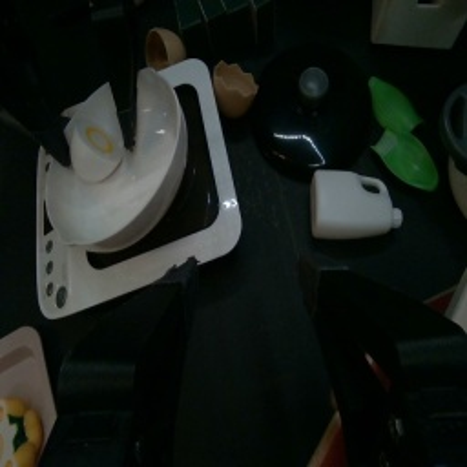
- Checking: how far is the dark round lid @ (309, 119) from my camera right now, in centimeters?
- Around 27.8cm
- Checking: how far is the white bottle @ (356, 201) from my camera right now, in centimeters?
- Around 24.2cm
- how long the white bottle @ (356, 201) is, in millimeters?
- Around 66mm
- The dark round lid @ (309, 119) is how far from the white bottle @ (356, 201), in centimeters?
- Around 7.9cm
